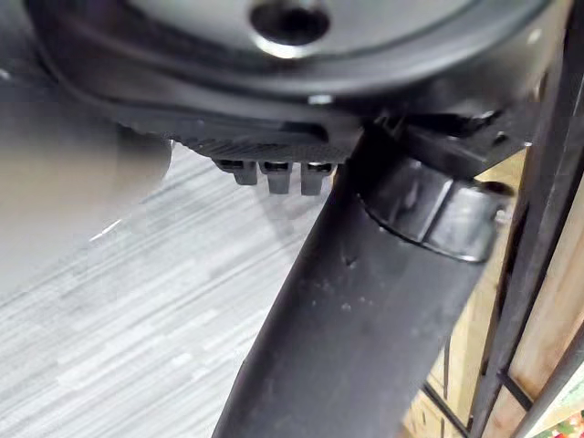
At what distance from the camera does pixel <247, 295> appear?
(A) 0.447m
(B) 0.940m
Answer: (B)
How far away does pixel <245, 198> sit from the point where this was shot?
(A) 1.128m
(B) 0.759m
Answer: (B)
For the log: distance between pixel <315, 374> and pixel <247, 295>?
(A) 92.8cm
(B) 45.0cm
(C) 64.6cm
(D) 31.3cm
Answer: (A)
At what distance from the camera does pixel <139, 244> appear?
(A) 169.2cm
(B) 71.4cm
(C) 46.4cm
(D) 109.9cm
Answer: (B)
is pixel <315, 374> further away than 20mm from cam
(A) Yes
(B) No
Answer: (A)
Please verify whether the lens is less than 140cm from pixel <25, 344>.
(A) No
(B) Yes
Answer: (B)
